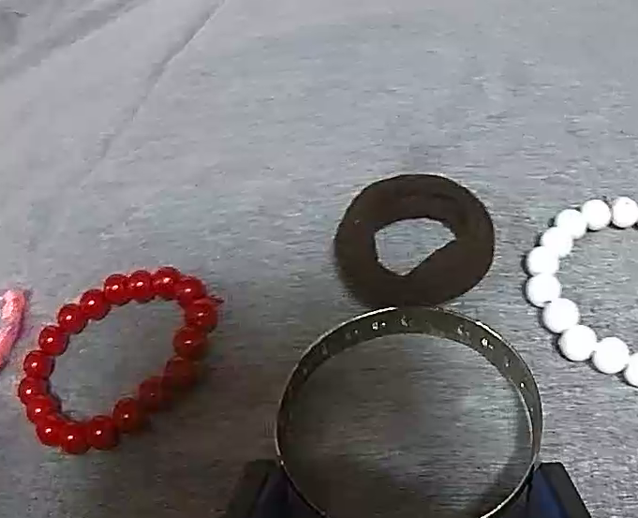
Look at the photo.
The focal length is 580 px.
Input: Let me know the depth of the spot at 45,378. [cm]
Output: It's 16.5 cm away.
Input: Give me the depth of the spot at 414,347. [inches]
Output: 5.8 in or so.
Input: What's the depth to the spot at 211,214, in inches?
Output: Maybe 7.8 in.
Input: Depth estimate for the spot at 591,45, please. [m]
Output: It's roughly 0.235 m from the lens.
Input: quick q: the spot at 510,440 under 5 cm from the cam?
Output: no
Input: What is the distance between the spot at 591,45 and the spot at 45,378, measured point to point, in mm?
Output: 262 mm
